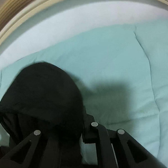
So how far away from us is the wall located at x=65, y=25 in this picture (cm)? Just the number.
32.0
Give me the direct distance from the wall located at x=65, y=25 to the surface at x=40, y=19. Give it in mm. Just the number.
123
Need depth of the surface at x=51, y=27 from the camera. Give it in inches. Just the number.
12.5
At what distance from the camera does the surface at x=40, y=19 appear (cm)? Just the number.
27.2
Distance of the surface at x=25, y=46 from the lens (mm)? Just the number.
353
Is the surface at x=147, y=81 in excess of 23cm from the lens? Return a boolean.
False
